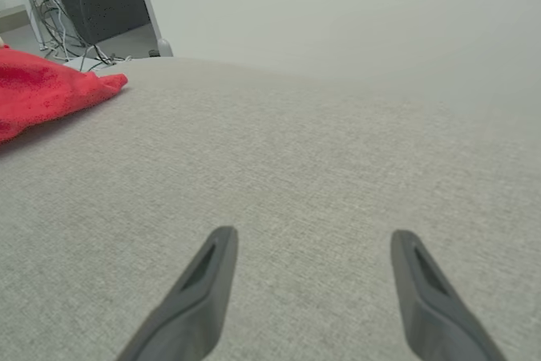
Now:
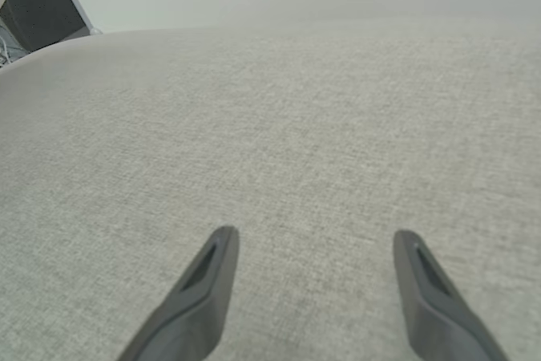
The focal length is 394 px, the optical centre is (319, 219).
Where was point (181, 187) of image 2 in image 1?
[323, 254]
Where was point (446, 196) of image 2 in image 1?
out of view
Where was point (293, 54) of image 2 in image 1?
[403, 133]
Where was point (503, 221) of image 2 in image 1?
out of view
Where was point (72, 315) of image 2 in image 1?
out of view
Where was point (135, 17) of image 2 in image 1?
[205, 36]
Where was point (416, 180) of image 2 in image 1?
out of view
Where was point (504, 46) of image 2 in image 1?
out of view
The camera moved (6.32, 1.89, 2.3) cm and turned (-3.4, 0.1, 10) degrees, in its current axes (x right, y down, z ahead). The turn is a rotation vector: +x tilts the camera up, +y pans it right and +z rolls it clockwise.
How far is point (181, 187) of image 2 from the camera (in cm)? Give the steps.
In image 1: (323, 254)
Lens distortion: small
With the camera's turn undone = (323, 254) rotated by (3.4, -0.1, -10) degrees = (326, 229)
Shift in x = 326 - 181 = 145 px
Pixels from centre = 326 - 319 = 7 px
Depth = (focal length × move right - pixels from centre × move ahead) / shift = (394 × 6.32 - 7 × 2.3) / 145 = (2490.08 - 16.1) / 145 = 2473.98 / 145 = 17.1 cm
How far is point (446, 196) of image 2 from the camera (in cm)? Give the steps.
In image 1: out of view, so can't triangulate
Depth ≈ 13.3 cm
